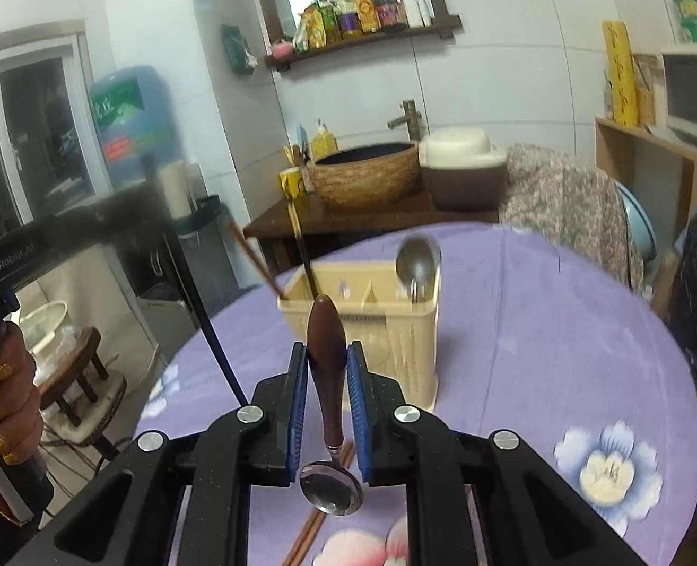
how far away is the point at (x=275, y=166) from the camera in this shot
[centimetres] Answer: around 120.7 cm
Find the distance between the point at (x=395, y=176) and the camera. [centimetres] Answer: around 87.4 cm
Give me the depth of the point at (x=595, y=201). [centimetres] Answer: around 64.4 cm
